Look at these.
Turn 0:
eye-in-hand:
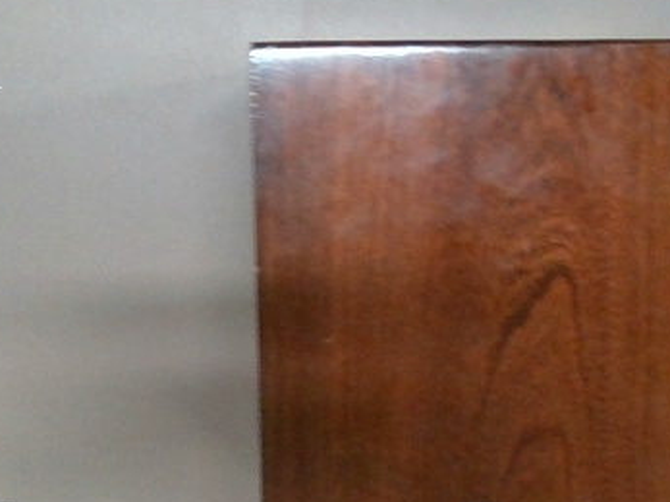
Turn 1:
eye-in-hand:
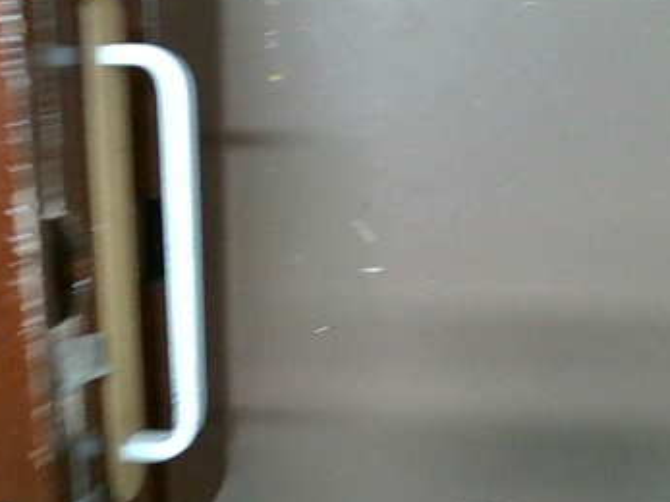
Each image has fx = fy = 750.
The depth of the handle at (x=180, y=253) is 11.4 inches.
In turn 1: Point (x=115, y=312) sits 11.3 inches from the camera.
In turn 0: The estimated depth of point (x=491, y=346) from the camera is 15.7 inches.
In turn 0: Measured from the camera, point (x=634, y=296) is 15.8 inches away.
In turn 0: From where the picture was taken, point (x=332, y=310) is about 15.3 inches away.
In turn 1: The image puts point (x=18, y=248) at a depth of 9.3 inches.
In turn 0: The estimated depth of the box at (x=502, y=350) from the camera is 15.8 inches.
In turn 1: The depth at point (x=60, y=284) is 9.9 inches.
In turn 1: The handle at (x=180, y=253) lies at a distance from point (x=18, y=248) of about 2.7 inches.
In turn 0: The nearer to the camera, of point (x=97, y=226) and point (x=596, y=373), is point (x=596, y=373).
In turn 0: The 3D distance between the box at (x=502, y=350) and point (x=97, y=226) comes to 13.2 inches.
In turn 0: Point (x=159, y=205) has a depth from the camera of 22.8 inches.
